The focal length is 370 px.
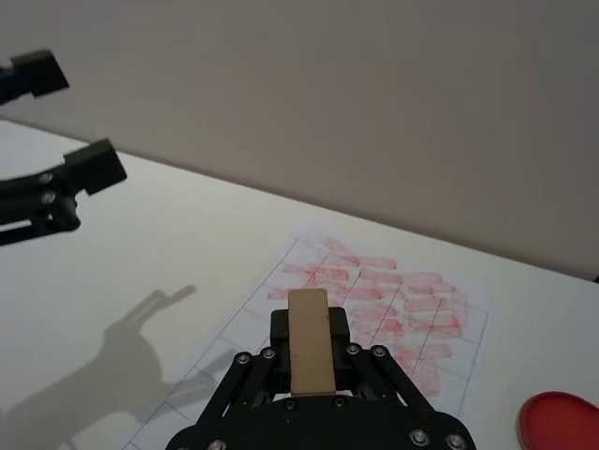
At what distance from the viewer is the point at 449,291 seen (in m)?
0.34

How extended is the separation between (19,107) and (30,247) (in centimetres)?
34.1

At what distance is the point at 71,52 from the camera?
0.47 m

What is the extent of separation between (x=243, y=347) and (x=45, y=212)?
20.6cm

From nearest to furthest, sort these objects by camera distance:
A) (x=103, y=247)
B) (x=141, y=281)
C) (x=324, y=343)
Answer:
(x=324, y=343)
(x=141, y=281)
(x=103, y=247)

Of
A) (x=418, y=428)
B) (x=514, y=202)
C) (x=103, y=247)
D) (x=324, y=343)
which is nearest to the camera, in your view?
(x=418, y=428)

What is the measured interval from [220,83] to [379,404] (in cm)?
38.0

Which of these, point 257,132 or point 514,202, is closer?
point 514,202

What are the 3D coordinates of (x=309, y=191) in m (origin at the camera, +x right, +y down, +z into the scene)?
(0.013, -0.040, 0.441)

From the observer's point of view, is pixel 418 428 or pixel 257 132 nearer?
pixel 418 428

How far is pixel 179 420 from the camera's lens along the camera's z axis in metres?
0.27

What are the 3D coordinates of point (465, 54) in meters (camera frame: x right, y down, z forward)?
(0.129, -0.131, 0.281)

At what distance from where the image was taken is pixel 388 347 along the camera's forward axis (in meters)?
0.30

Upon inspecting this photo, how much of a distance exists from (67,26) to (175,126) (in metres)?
0.17

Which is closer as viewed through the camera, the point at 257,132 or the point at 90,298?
the point at 90,298

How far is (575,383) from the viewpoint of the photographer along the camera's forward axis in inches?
10.92

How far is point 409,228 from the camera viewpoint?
40.5 cm

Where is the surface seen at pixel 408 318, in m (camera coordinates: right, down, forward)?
(0.096, 0.081, 0.321)

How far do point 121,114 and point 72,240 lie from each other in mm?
196

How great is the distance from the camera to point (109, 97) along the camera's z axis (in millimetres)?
493

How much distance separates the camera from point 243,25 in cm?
35.2

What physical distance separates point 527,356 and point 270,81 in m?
0.34

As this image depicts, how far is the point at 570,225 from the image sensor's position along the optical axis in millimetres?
324
